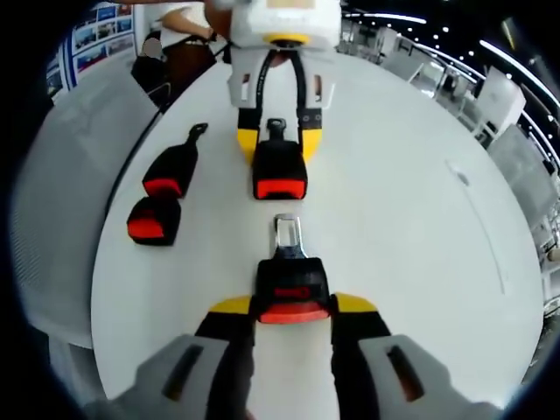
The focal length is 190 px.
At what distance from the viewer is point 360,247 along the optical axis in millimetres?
159

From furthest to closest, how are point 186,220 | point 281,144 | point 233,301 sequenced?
point 281,144 > point 186,220 > point 233,301

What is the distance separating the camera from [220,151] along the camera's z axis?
21.9 cm

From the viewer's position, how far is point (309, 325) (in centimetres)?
12.0

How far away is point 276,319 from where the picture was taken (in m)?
0.10

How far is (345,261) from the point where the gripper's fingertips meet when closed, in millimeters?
57

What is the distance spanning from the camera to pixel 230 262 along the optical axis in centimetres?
14.5

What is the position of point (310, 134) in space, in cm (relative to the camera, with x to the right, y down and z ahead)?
(2.3, -7.8, 16.9)

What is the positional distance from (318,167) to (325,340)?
0.18 metres

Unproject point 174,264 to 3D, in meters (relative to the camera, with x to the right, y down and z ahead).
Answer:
(-0.099, 0.045, 0.137)

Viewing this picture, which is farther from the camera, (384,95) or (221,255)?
(384,95)

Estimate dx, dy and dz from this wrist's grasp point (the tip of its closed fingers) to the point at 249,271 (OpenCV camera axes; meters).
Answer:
(-0.033, -0.015, 0.016)

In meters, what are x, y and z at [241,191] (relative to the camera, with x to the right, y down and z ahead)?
(-0.046, -0.023, 0.185)

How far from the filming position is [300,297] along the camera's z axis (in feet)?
0.35

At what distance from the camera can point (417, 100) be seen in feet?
1.76

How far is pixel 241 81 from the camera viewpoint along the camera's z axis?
129 millimetres

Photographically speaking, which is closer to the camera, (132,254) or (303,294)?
(303,294)

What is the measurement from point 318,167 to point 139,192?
227mm

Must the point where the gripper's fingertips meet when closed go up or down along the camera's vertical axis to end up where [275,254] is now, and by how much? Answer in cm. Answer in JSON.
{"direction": "up", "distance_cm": 3.0}

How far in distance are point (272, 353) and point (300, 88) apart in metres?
0.22

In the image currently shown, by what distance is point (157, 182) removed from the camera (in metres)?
0.15

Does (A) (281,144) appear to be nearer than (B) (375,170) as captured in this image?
Yes

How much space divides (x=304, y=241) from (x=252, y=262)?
0.05 metres

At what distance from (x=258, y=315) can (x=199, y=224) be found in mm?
102

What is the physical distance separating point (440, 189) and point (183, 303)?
0.36m

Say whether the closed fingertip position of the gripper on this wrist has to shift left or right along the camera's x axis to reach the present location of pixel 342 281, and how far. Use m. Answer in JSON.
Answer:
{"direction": "right", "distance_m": 0.043}

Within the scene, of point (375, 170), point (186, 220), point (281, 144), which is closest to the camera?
point (186, 220)
